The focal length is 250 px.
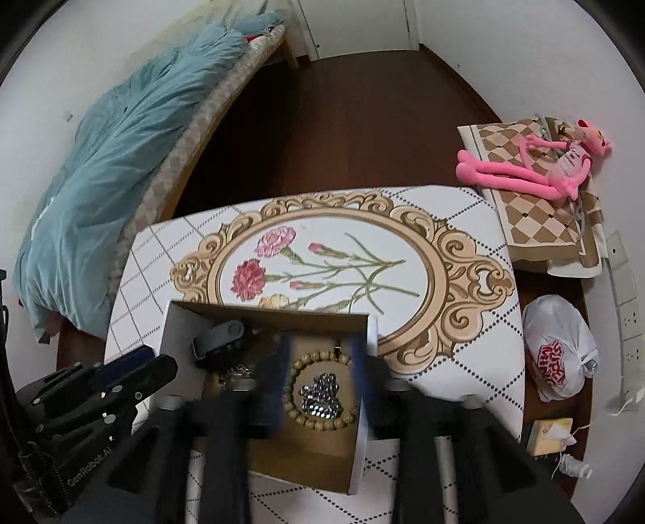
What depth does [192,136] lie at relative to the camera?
522 millimetres

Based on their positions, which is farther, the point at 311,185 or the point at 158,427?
the point at 311,185

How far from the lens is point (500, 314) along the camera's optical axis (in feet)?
0.598

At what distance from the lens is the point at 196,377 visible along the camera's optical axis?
215mm

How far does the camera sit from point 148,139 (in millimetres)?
385

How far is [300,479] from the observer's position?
4.77 inches

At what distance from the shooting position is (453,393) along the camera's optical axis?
0.560ft

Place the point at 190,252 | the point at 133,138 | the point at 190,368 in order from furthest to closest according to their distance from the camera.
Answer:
1. the point at 133,138
2. the point at 190,252
3. the point at 190,368

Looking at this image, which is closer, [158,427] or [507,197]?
[158,427]

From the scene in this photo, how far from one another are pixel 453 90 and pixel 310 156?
98.2cm

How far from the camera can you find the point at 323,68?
4.598ft

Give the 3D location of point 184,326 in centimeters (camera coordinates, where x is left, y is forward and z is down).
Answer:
(12.8, 20.4, 4.9)

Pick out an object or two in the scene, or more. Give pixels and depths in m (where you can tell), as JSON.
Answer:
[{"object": "dark watch strap", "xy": [218, 337], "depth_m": 0.188}, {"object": "pink plush toy", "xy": [536, 165]}, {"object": "open white cardboard box", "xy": [182, 335], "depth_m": 0.201}, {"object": "teal duvet", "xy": [105, 169]}, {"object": "table", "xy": [476, 226], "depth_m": 0.221}, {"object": "wooden bead bracelet", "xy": [319, 425]}]

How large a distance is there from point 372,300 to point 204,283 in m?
0.196

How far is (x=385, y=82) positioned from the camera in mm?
1132

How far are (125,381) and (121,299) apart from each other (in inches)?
12.68

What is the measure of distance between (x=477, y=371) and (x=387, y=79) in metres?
1.634

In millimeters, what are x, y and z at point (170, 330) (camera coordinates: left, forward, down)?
(134, 188, 51)
